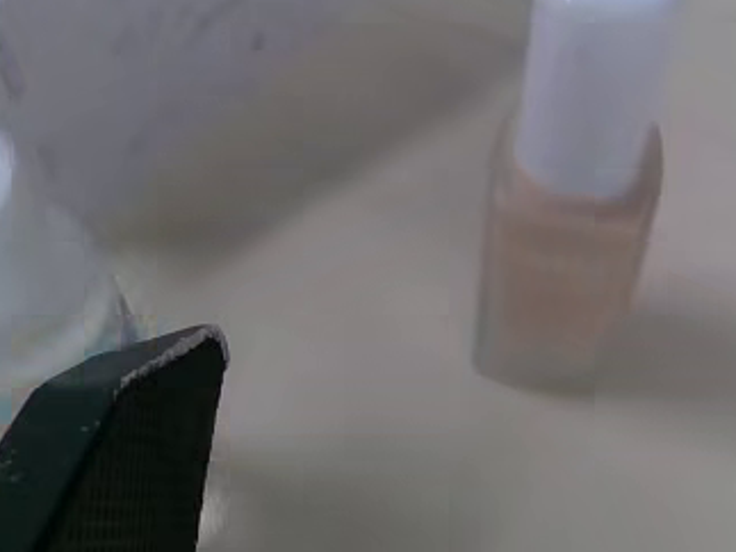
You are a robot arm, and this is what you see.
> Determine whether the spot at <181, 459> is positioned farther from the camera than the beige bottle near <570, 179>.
nope
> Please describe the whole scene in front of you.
A small clear bottle holding beige liquid, topped with a tall white cap, stands on a plain pale surface on the right side of the view. A dark, worn gripper finger juts in from the lower left, next to something whitish that is hard to make out. The image is blurry, and soft shadows fall across the surface.
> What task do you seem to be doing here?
Possibly reaching for a small bottle.
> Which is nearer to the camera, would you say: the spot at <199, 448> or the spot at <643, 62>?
the spot at <199, 448>
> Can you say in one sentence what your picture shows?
A blurry view of a small glass bottle with beige liquid and a white cap on a pale surface, with a dark gripper finger at the lower left.
